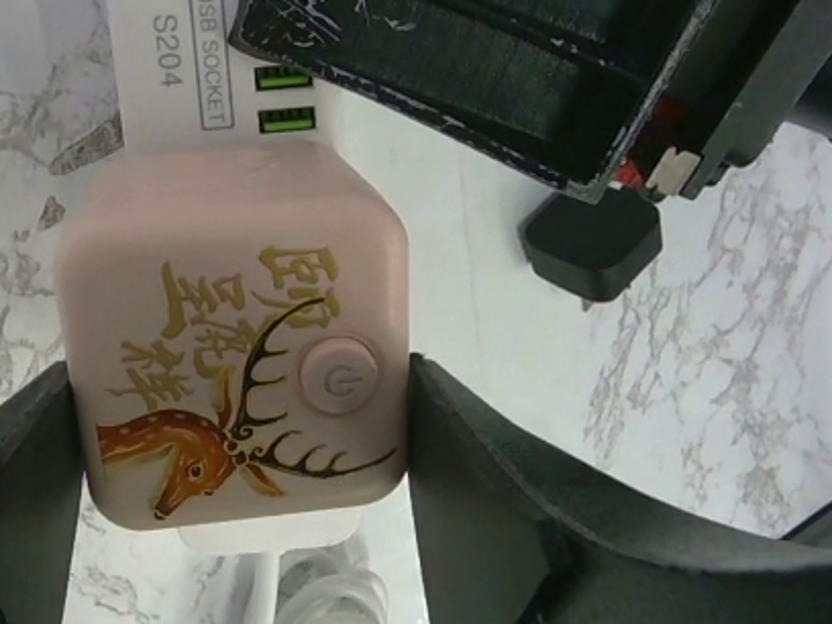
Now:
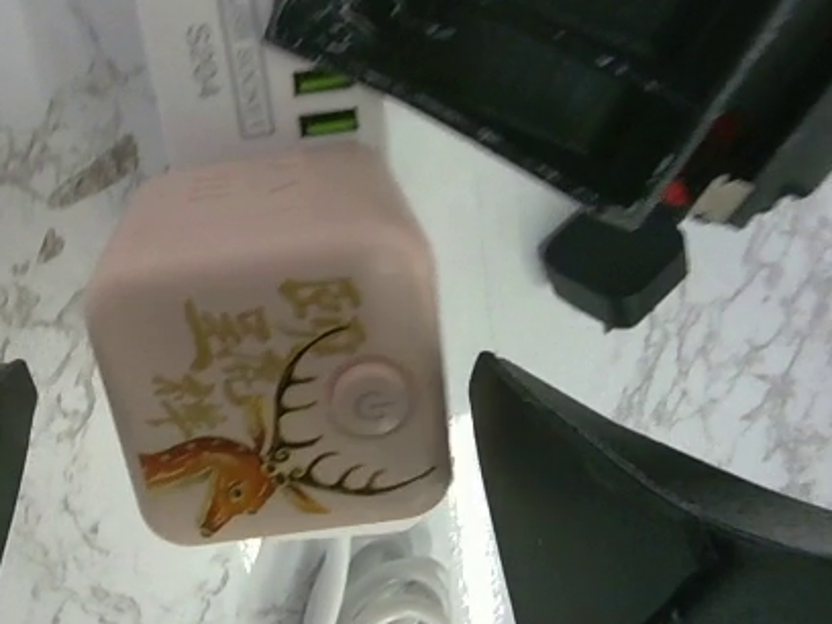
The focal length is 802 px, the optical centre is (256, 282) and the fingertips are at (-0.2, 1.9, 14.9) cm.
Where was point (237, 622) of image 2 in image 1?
[232, 606]
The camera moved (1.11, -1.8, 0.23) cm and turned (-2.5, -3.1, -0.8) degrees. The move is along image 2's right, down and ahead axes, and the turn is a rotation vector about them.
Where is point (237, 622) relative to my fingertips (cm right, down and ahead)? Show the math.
Same point in image 1: (232, 606)
Lens distortion: small
Without the rotation = (232, 606) rotated by (2.5, 3.1, 0.8) degrees = (271, 566)
Shift in y = 566 - 622 = -56 px
Pixels from centre = 566 - 282 = 284 px
Depth = (focal length × move down - pixels from centre × move ahead) / shift = (802 × (-1.8) - 284 × 0.23) / (-56) = (-1443.6 - 65.32) / (-56) = -1508.92 / (-56) = 26.9 cm
Right of the camera ≈ -0.7 cm
Down from the camera ≈ 11.6 cm
From the fingertips = (right, down, depth) - fingertips = (-0.7, 11.6, 26.9) - (-0.2, 1.9, 14.9) = (-0.5, 9.7, 12.0) cm
If I closed now, would that point be between the fingertips? no
